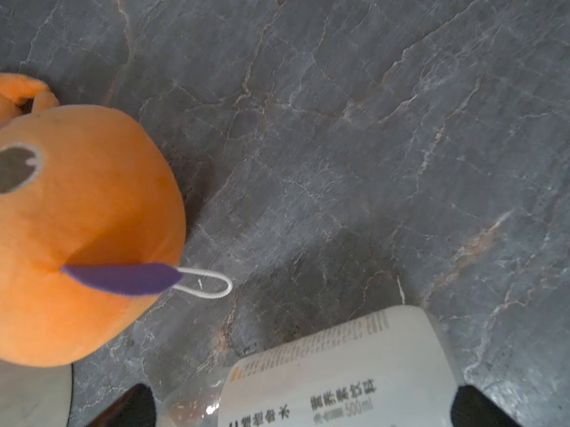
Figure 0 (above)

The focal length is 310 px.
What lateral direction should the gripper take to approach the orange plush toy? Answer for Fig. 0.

left

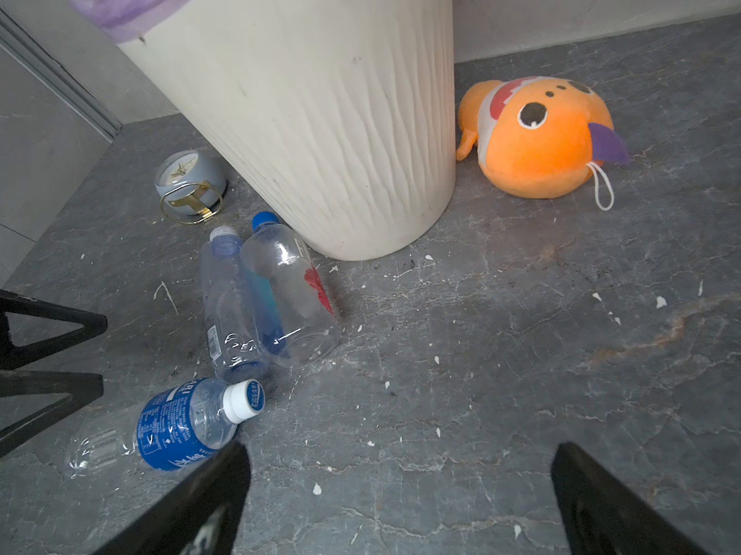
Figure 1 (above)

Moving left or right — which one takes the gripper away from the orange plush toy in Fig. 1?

left

